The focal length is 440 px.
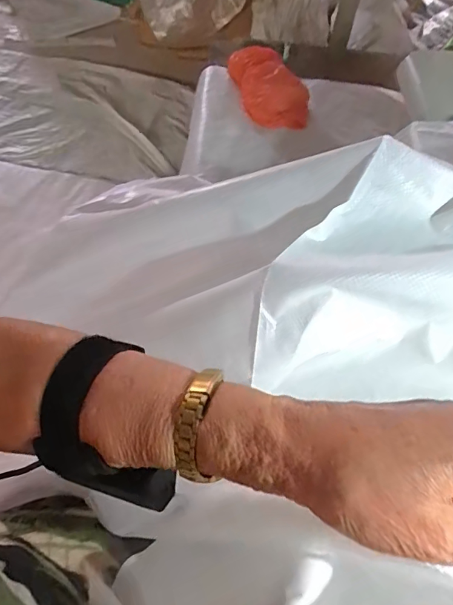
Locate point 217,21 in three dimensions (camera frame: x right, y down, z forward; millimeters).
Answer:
(-37, -1121, 1777)

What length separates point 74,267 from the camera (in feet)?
1.541

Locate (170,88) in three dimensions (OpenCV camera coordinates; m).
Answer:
(-0.227, -0.865, 1.803)

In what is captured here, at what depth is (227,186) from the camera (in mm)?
409

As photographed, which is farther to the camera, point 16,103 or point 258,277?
point 16,103

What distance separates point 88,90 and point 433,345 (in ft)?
6.207

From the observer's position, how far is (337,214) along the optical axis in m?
0.353

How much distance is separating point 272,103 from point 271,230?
2.056 feet

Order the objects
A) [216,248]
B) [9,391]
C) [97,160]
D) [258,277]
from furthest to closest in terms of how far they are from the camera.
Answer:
[97,160] > [216,248] > [258,277] > [9,391]

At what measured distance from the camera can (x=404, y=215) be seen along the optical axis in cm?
37.1

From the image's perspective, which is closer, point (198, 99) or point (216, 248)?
point (216, 248)

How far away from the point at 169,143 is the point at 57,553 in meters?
1.475

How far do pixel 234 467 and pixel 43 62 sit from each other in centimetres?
219.6

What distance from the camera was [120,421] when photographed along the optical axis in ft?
0.655

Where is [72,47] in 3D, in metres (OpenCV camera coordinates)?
(-0.704, -1.164, 2.033)

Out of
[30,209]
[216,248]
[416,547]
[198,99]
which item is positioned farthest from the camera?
[30,209]

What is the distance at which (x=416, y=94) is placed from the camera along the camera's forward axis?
608 mm

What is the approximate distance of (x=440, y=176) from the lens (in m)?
0.371

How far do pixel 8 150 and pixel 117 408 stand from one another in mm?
1590

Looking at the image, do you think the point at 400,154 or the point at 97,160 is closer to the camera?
the point at 400,154

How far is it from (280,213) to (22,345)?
24.3cm

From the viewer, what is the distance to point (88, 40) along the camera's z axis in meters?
2.102

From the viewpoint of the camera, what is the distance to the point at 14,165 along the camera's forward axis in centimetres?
146.8
